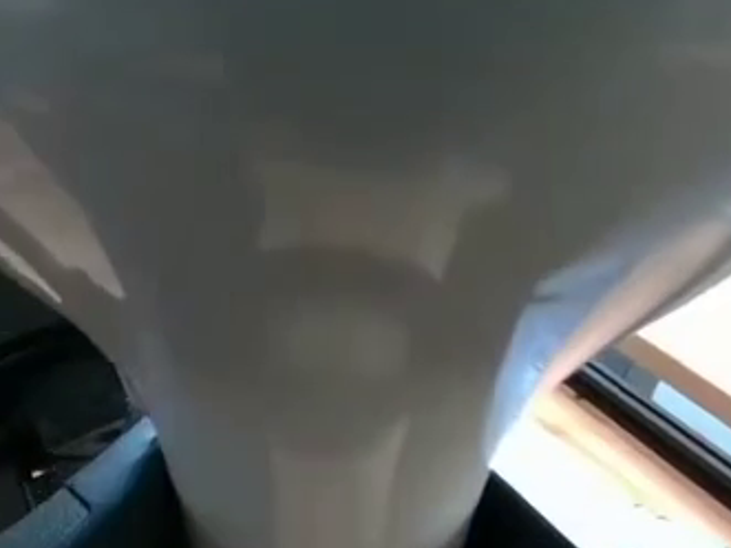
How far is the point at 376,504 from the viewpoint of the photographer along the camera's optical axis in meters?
0.066

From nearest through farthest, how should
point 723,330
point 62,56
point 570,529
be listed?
point 62,56 < point 570,529 < point 723,330

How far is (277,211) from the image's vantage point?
0.160 ft

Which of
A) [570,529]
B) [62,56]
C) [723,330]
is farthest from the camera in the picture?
[723,330]

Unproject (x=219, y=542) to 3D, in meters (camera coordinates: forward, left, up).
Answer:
(0.072, 0.015, -0.028)

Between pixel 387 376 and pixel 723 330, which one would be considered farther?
pixel 723 330

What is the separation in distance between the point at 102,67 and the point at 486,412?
42mm

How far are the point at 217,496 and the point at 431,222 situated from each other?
3.6 centimetres

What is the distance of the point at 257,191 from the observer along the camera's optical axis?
0.158 feet

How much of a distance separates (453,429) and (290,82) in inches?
1.36

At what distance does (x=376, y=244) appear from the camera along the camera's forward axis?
51mm

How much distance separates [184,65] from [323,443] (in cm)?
3.3

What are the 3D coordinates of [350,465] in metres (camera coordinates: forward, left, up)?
(0.062, 0.002, -0.017)

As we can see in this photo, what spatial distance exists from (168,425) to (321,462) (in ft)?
0.050

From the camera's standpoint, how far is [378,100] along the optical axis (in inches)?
1.76

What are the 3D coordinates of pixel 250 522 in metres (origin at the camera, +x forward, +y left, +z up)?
(0.067, 0.011, -0.024)

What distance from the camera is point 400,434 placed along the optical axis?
0.202ft

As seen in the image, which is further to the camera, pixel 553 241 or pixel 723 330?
pixel 723 330

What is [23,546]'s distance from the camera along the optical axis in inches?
2.23

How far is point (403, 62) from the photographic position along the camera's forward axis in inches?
1.72

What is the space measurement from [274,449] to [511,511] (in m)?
0.027

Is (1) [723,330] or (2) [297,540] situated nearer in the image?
(2) [297,540]

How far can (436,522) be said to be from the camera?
7.2 centimetres
